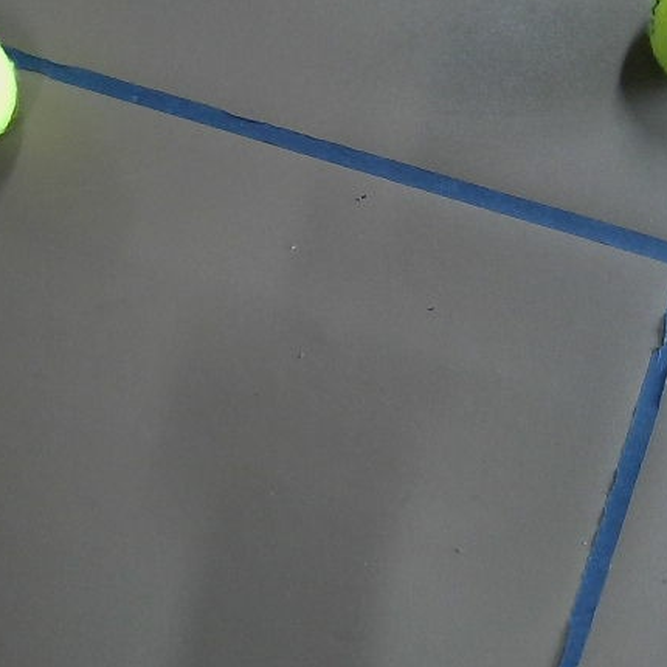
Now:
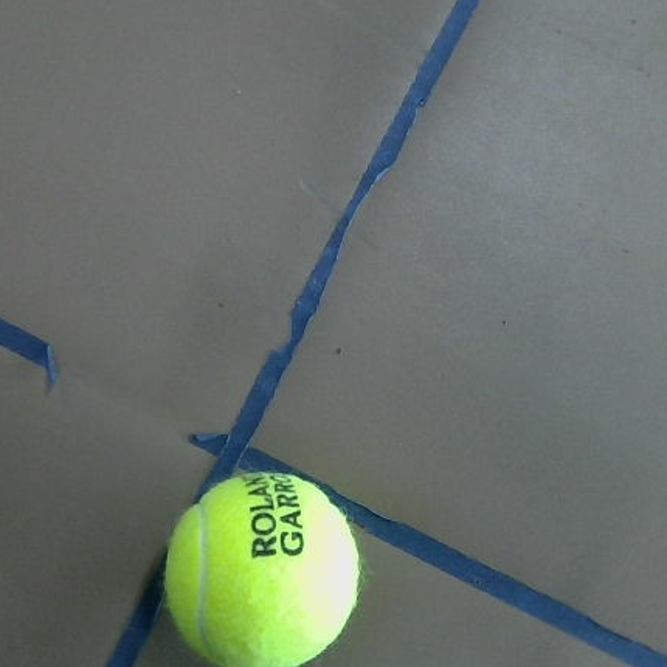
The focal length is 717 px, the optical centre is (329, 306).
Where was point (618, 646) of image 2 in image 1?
[247, 127]
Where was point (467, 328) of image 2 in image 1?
out of view
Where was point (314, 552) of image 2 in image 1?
out of view
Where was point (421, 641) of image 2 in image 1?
[97, 148]
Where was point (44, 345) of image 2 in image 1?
out of view
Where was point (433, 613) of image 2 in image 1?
[104, 127]
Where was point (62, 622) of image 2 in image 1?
out of view
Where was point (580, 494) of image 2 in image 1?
[212, 20]
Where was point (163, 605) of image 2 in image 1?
out of view
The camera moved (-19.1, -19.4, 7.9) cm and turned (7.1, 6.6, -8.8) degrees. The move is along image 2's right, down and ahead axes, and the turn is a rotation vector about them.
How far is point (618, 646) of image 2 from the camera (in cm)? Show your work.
Same point in image 1: (247, 127)
Lens distortion: small
With the camera's turn undone = (247, 127) rotated by (-7.1, -6.6, 8.8) degrees = (187, 200)
Shift in y = 200 - 646 = -446 px
Pixels from centre = 200 - 306 = -106 px
Depth = (focal length × move down - pixels from centre × move ahead) / shift = (717 × (-19.4) - (-106) × 7.9) / (-446) = (-13909.8 - (-837.4)) / (-446) = -13072.4 / (-446) = 29.3 cm
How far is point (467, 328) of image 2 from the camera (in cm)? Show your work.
Same point in image 1: out of view, so can't triangulate
Depth by eye ≈ 31.7 cm
